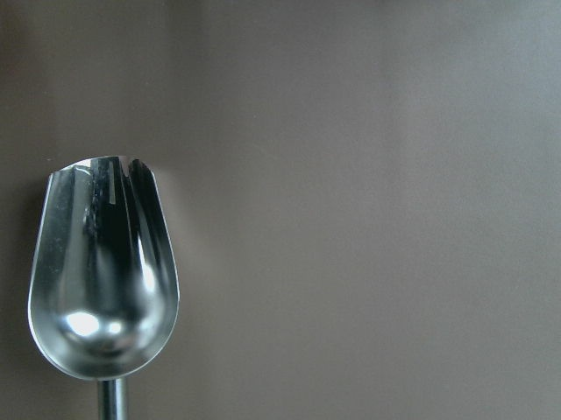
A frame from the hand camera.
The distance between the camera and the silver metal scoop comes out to 0.271 m.
